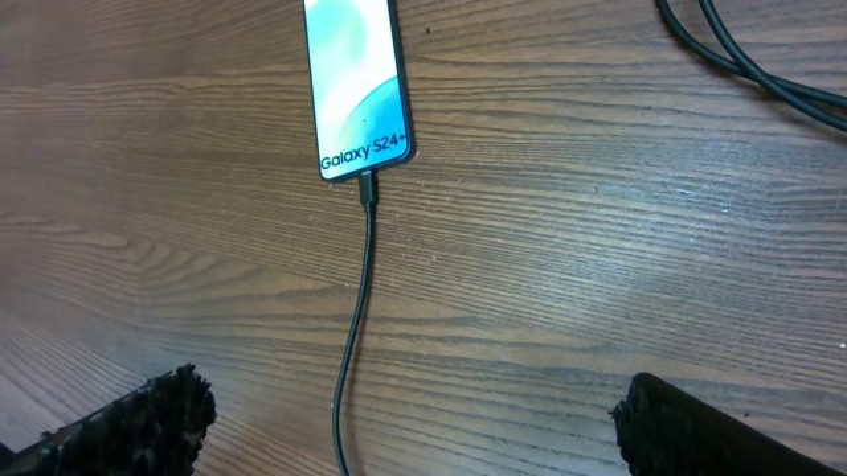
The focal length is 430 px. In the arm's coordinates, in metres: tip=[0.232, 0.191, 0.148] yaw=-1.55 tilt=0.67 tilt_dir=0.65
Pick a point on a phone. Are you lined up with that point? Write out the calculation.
Phone: pixel (360, 97)
Where the gripper would land if lowered straight down: (544, 325)
Gap right in the image ≈ -0.119 m
Gap up in the image ≈ 0.151 m
Image right, in the arm's axes = (cos(yaw), sin(yaw)) = (cos(-1.55), sin(-1.55)) = (0.021, -1.000)
Image up, in the arm's axes = (-sin(yaw), cos(yaw)) = (1.000, 0.021)
Move = gap right × image right + gap up × image up = -0.119 × (0.021, -1.000) + 0.151 × (1.000, 0.021) = (0.149, 0.122) m
New position = tip + move = (0.232, 0.191) + (0.149, 0.122) = (0.381, 0.313) m
Distance to move = √(0.149² + 0.122²) = 0.193 m
Lined up (within 0.02 m)? 0.193 ≥ 0.02, so no
